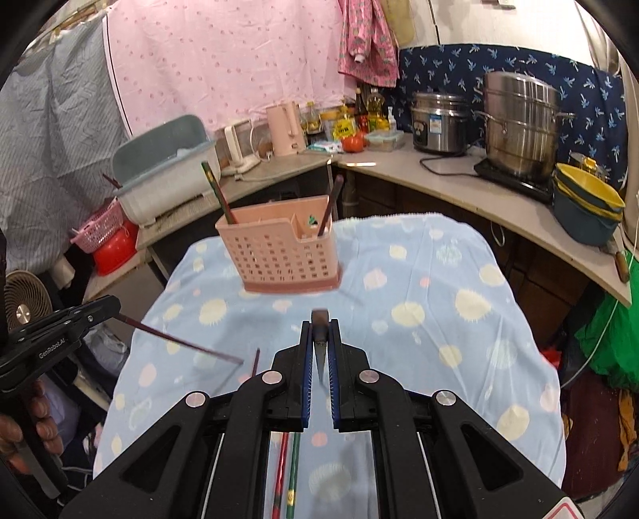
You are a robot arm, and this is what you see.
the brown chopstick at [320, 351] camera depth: 12 cm
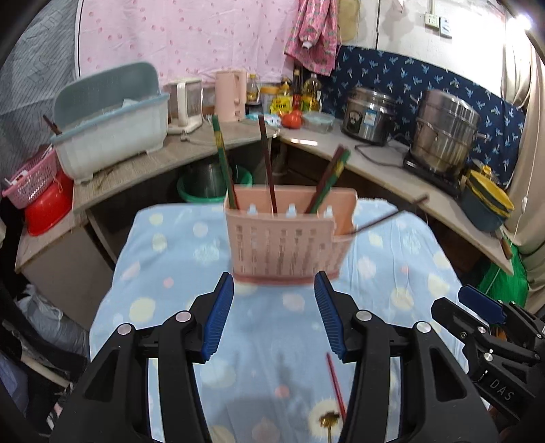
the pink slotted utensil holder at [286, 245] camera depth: 28 cm
